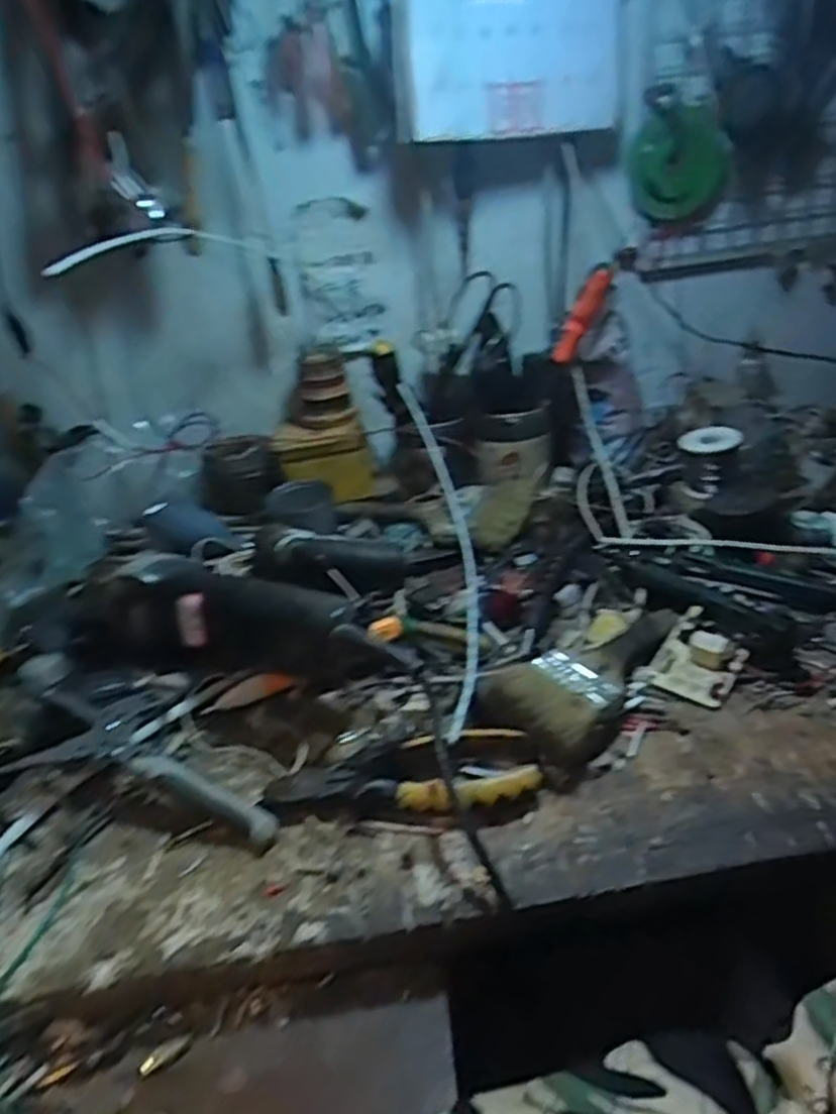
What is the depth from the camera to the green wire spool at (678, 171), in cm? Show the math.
Edge pixels: (677, 100), (677, 224)
Real size across the line of sight ≈ 12.1 cm
Apparent size = 224 − 100 = 124 px
Focal length ≈ 740 px
Depth = focal length × real size / apparent size = 740 × 12.1 / 124 = 72.2 cm
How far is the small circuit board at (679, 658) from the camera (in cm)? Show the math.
Edge pixels: (699, 608), (646, 685)
Real size across the line of sight ≈ 6.3 cm
Apparent size = √((699 − 646)² + (685 − 608)²) = 93 px
Depth = focal length × real size / apparent size = 740 × 6.3 / 93 = 50.1 cm
